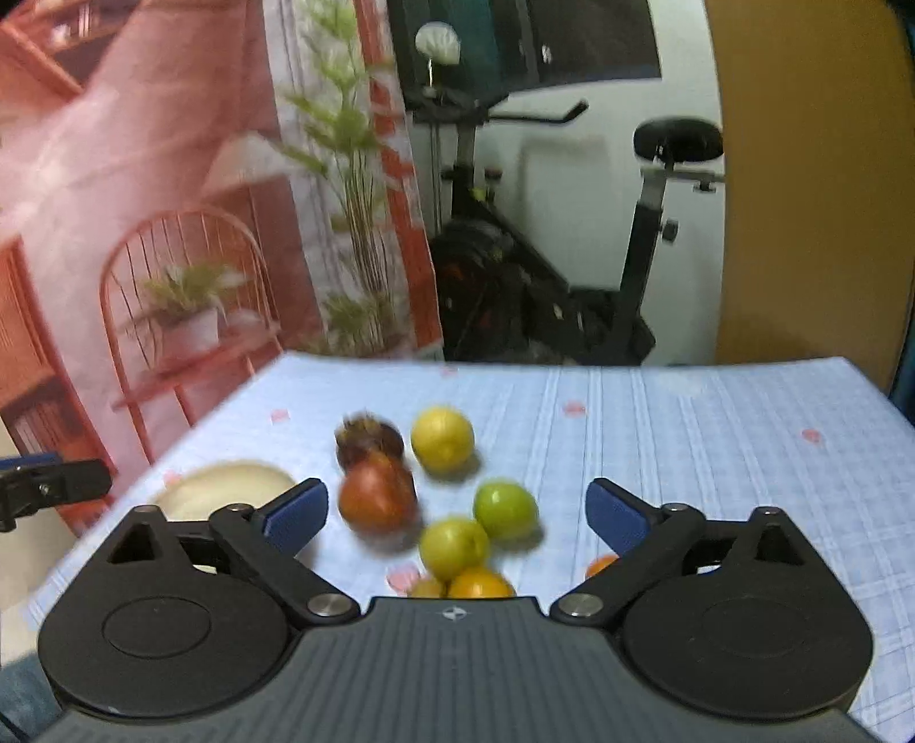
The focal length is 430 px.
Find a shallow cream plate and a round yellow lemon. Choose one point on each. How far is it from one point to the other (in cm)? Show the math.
Shallow cream plate: pixel (223, 483), depth ≈ 38.3 cm
Round yellow lemon: pixel (443, 434), depth ≈ 36.0 cm
Gap in the image plane ≈ 23.0 cm
Depth gap = 38.3 − 36.0 = 2.3 cm
Total distance = √(gap in the image plane² + depth gap²) = √(23.0² + 2.3²) = 23.1 cm
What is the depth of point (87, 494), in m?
0.13
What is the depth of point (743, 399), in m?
0.40
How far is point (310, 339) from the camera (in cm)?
108.7
